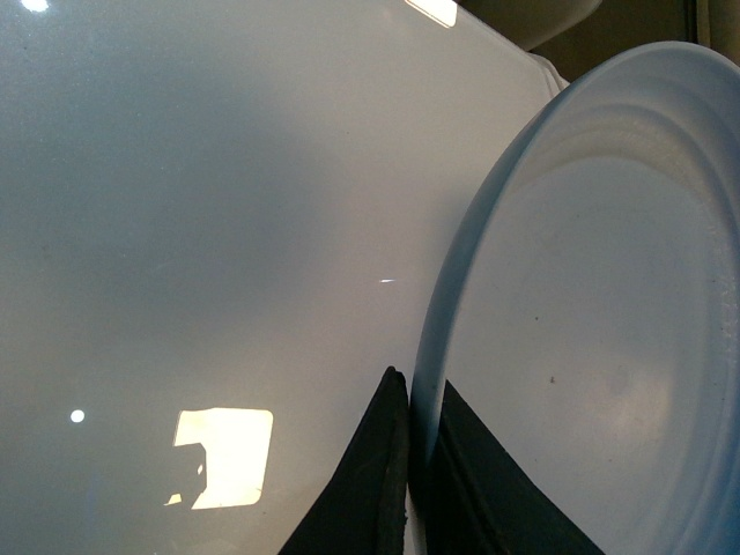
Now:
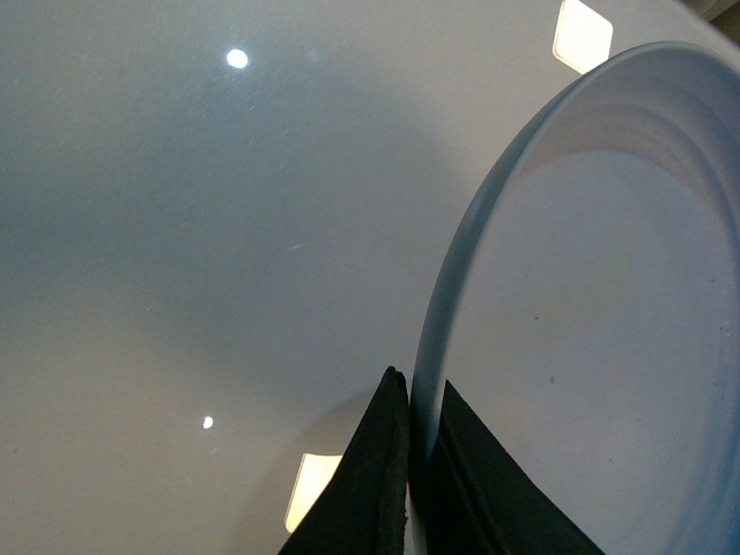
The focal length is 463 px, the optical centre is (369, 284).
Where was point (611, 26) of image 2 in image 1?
out of view
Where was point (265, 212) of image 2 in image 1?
out of view
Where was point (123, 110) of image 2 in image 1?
out of view
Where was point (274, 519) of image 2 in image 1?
out of view
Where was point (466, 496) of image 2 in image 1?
on the gripper
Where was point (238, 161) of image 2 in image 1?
out of view
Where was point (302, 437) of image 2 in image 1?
out of view
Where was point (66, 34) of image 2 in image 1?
out of view
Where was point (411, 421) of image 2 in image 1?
on the gripper
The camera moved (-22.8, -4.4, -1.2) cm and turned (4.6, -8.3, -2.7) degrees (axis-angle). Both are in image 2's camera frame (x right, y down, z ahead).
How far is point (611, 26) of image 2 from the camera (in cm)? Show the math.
Same point in image 1: out of view, so can't triangulate
Depth by eye ≈ 41.6 cm
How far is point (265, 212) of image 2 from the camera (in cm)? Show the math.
Same point in image 1: out of view, so can't triangulate
Depth by eye ≈ 26.0 cm
